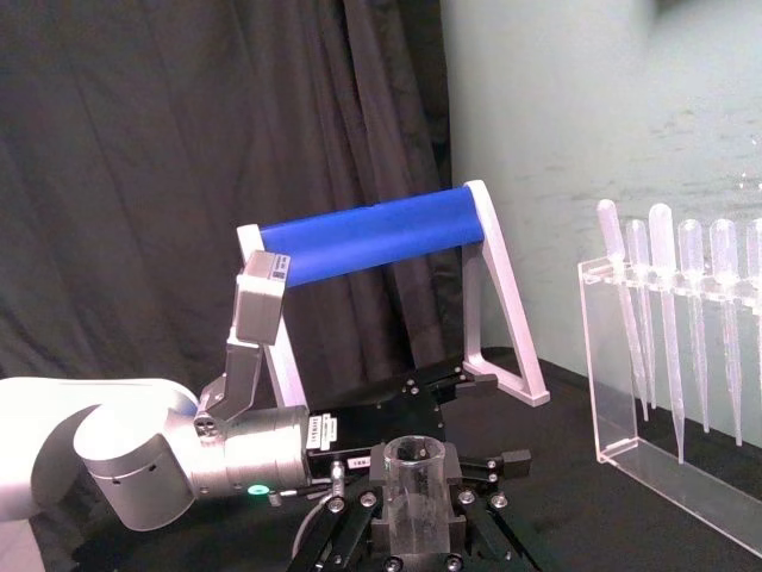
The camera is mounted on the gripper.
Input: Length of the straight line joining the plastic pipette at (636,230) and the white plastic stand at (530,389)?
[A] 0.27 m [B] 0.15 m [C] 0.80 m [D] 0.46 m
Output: [A] 0.27 m
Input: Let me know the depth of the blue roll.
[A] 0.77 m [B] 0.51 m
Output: [B] 0.51 m
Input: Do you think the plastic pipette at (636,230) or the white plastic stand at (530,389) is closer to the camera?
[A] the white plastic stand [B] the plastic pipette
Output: [B] the plastic pipette
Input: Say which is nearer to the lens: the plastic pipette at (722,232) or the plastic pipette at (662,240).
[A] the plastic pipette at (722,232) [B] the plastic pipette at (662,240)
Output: [A] the plastic pipette at (722,232)
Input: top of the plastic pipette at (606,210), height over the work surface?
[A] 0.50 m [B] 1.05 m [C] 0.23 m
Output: [C] 0.23 m
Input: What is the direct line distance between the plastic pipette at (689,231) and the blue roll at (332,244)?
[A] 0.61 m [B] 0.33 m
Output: [B] 0.33 m
